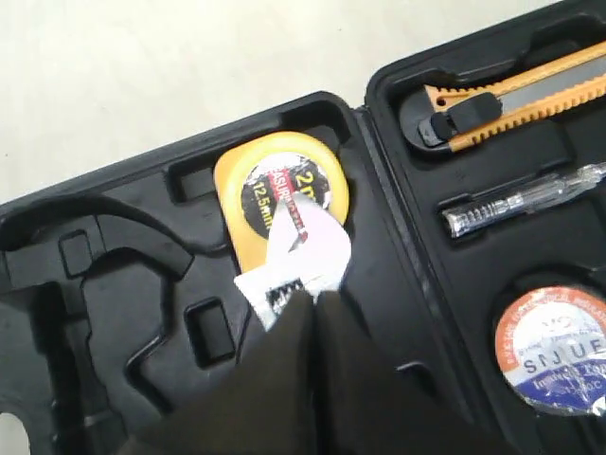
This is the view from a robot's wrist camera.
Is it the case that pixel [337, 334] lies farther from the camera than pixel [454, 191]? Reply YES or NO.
NO

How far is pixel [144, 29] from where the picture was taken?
Estimated at 10.3 inches.

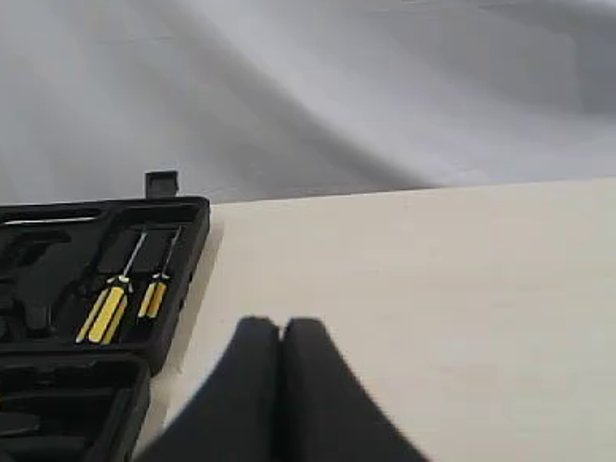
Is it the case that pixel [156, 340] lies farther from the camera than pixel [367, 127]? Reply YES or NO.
NO

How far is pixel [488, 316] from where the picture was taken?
Estimated at 20.9 inches.

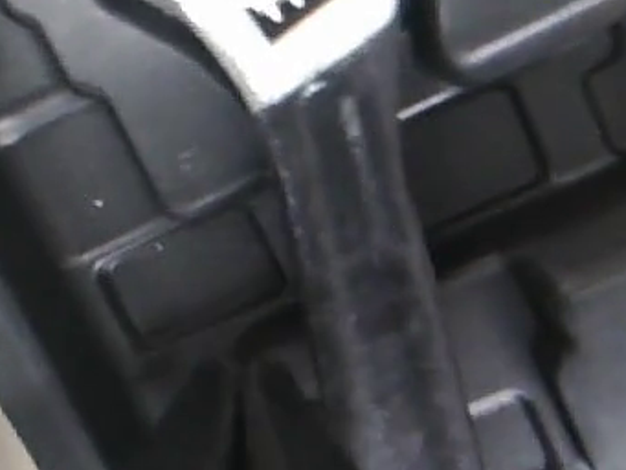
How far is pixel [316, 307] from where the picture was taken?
Estimated at 5.7 inches.

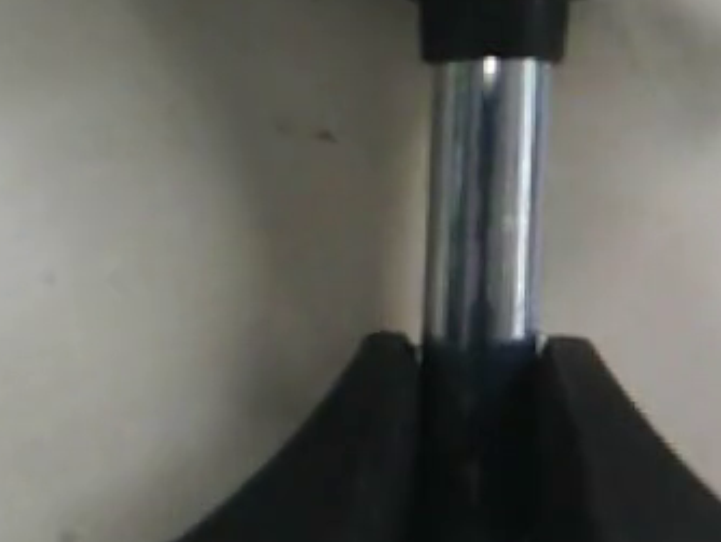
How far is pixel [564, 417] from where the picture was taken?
Estimated at 3.8 inches.

